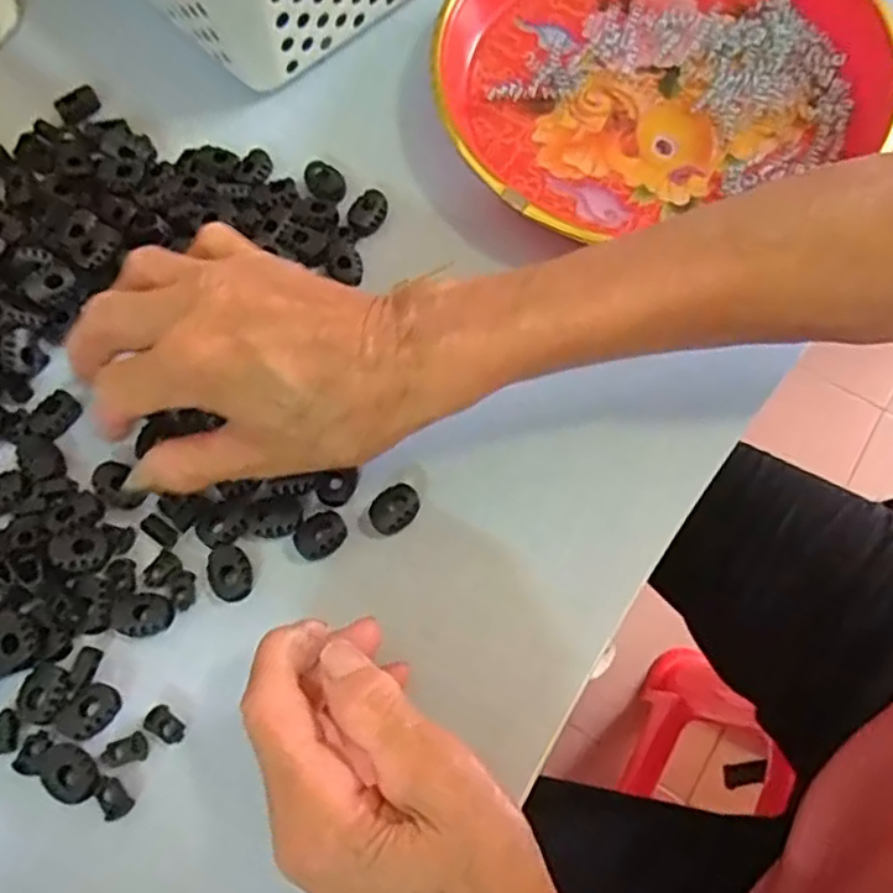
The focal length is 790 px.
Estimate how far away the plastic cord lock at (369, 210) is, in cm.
37.7
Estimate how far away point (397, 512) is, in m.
0.320
